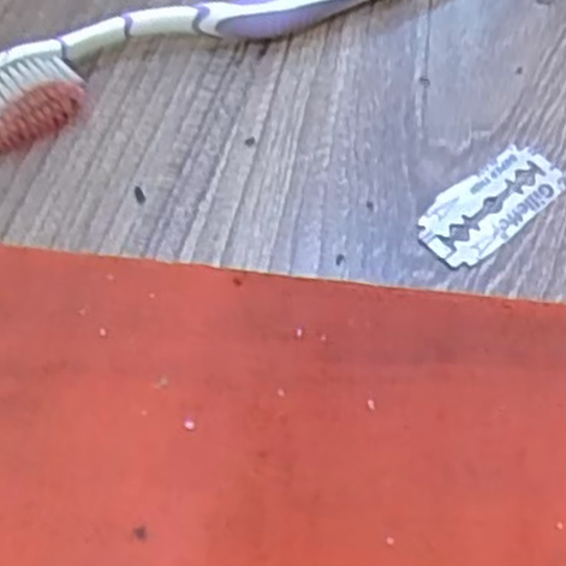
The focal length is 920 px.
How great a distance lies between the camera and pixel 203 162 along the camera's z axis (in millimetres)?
238

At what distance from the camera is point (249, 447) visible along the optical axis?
0.156 m

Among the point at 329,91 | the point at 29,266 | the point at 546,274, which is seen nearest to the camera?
the point at 29,266

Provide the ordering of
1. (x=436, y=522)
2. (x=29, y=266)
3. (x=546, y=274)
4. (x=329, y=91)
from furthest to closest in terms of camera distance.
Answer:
1. (x=329, y=91)
2. (x=546, y=274)
3. (x=29, y=266)
4. (x=436, y=522)

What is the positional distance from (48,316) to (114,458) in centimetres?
3.0

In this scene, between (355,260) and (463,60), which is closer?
(355,260)

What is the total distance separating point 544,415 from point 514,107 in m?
0.113

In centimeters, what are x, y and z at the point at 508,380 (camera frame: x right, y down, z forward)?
(4.1, 1.7, 16.1)

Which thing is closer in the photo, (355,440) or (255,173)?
(355,440)

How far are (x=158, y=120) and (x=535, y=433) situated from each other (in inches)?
5.37

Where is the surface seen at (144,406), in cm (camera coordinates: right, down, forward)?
(-2.3, 2.1, 16.0)

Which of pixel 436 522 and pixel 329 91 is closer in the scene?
pixel 436 522

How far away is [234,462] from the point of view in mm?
155

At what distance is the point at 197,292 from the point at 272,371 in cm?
2.1

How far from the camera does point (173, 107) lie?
9.74 inches

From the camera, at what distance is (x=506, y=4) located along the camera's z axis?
26.1 centimetres

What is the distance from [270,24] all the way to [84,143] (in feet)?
0.195

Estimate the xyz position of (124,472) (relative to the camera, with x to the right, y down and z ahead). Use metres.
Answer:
(-0.026, 0.031, 0.154)

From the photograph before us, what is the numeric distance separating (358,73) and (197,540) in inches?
5.80

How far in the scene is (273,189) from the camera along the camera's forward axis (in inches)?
9.19

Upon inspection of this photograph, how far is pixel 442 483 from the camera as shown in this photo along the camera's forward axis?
0.152 meters

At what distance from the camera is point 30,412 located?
159 millimetres

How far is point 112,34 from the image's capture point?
251mm
